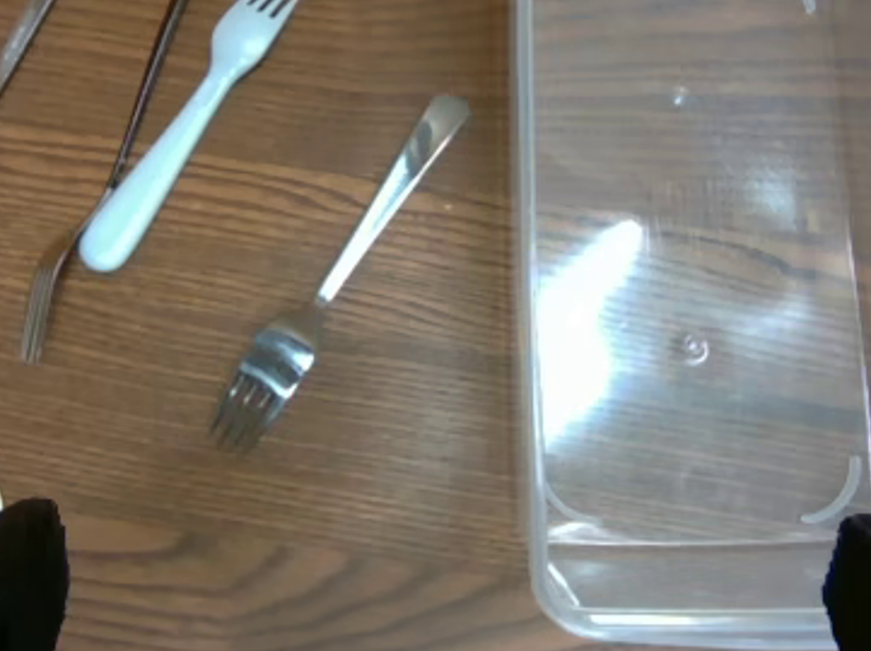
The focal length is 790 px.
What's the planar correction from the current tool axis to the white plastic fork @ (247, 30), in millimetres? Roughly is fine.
left by 94; up by 10
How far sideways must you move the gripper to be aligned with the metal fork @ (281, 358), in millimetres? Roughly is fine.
left by 72
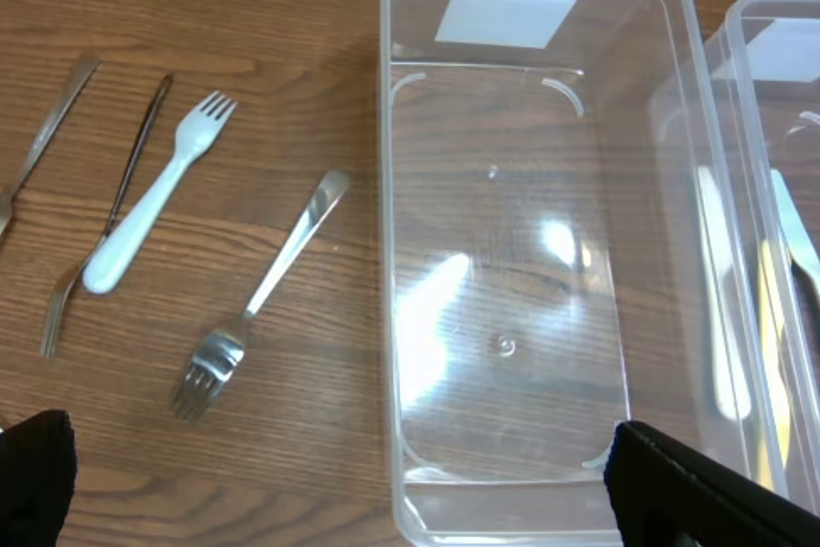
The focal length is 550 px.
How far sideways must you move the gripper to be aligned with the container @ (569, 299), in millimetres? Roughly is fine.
right by 152
